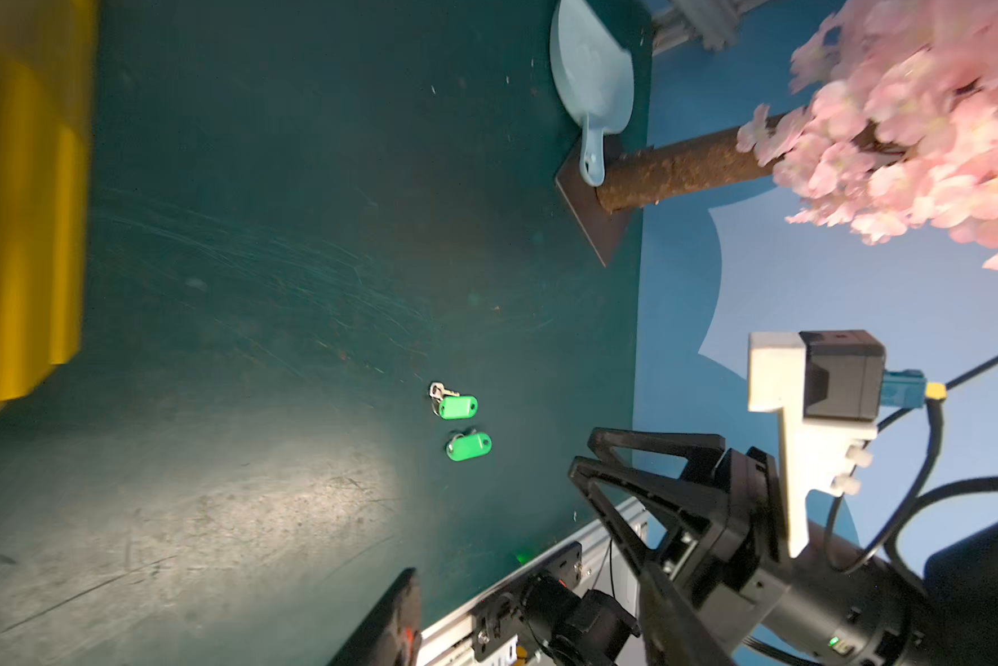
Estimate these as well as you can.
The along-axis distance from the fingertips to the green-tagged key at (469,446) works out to 266 millimeters.
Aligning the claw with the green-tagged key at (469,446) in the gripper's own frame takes 69 millimeters left and 188 millimeters down.
